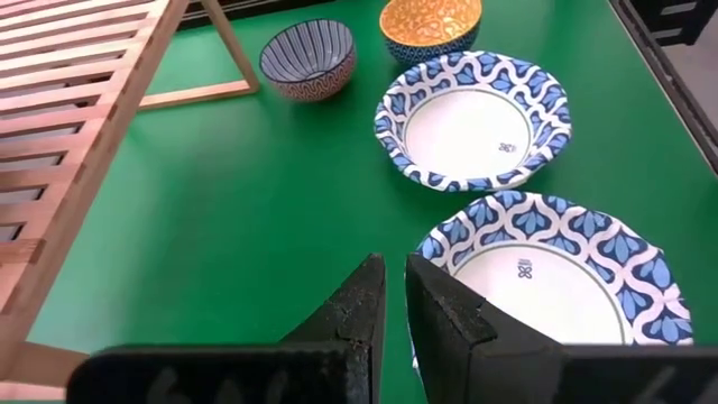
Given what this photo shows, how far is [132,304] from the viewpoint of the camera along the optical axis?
0.376 m

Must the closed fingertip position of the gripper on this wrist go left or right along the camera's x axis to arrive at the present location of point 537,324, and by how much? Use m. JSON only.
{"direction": "right", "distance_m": 0.131}

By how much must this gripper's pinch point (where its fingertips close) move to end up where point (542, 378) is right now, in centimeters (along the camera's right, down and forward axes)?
(0.9, 0.0, -7.1)

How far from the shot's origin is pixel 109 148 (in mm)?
252

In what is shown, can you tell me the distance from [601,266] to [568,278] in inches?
1.08

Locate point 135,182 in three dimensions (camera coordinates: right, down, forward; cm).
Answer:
(-29.0, -3.0, 46.1)

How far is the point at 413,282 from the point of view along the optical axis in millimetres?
89

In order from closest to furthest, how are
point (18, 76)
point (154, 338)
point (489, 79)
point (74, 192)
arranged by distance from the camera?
1. point (74, 192)
2. point (18, 76)
3. point (154, 338)
4. point (489, 79)

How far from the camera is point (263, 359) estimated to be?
0.113 feet

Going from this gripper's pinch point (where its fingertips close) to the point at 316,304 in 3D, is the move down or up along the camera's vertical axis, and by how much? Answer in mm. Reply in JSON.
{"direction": "down", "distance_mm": 74}

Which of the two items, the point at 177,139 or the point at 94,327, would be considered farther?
the point at 177,139

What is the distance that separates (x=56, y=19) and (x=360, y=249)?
37.5 centimetres

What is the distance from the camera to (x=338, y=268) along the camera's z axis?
0.356 meters

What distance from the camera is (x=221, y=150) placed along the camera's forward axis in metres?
0.460

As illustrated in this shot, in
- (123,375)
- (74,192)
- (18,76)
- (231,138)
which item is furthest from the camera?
(231,138)

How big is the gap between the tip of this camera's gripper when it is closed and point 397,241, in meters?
0.247

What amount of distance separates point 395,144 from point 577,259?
0.187 meters

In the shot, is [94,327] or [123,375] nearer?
[123,375]

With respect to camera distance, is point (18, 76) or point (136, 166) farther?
point (136, 166)

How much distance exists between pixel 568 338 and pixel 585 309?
0.093 ft

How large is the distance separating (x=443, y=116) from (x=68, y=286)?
0.458 m

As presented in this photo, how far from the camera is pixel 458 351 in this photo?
62 millimetres

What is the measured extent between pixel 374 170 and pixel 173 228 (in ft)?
0.781

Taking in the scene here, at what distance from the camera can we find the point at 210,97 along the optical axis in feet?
1.680

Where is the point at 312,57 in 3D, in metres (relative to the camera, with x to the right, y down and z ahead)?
(-0.066, -0.197, 0.483)

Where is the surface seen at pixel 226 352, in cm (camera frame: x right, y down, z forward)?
(-1.3, 1.4, 3.4)

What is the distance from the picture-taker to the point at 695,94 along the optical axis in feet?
1.215
